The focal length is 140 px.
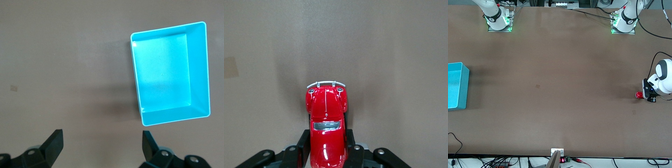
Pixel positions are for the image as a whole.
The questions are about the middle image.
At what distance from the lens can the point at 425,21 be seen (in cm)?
15.6

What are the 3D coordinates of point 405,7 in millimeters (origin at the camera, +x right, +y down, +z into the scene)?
(79, -90, 154)

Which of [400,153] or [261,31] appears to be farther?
[400,153]

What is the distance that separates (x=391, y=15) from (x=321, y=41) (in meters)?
0.086

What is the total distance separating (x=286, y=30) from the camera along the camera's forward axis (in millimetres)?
152

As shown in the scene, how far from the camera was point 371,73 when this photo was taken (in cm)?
16.1

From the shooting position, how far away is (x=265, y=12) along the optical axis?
5.88 inches

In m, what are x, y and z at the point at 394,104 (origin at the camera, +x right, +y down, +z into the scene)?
(0.070, 0.023, 0.166)

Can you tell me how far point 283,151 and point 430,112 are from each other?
17.4 cm

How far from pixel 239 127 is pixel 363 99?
154 mm

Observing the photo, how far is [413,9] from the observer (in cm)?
15.4

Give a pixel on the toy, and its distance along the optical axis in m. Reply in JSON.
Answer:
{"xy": [326, 118], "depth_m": 0.133}

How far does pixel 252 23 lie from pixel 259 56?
0.119 ft

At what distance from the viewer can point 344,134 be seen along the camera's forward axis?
14.1 cm

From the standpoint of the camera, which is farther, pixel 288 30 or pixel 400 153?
pixel 400 153

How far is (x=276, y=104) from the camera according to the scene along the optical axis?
0.161 meters

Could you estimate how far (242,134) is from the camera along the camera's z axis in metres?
0.163
